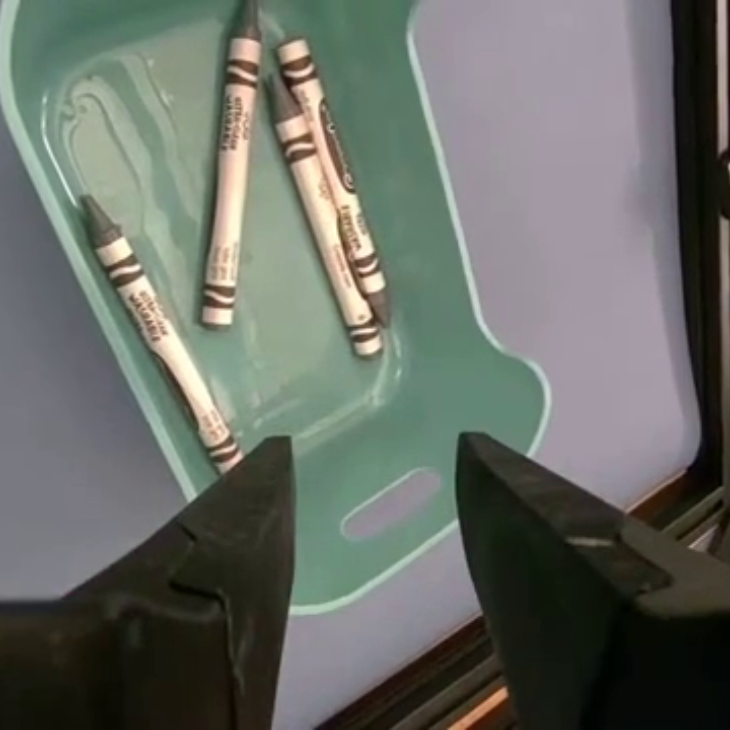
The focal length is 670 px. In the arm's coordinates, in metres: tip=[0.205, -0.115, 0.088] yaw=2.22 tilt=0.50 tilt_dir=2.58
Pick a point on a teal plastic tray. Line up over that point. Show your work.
Teal plastic tray: at (455, 305)
Going straight down, the gripper lands at: (199, 373)
Offset right in the image ≈ 0.075 m
Offset up in the image ≈ 0.018 m
Image right, in the arm's axes = (cos(yaw), sin(yaw)) = (cos(2.22), sin(2.22)) = (-0.605, 0.797)
Image up, in the arm's axes = (-sin(yaw), cos(yaw)) = (-0.797, -0.605)
Move = offset right × image right + offset up × image up = 0.075 × (-0.605, 0.797) + 0.018 × (-0.797, -0.605) = (-0.060, 0.049) m
Goal = tip + move = (0.205, -0.115) + (-0.060, 0.049) = (0.145, -0.066) m
Length of the move = √((-0.060)² + 0.049²) = 0.077 m
Lined up before moving (within 0.02 m)? 0.077 ≥ 0.02, so no
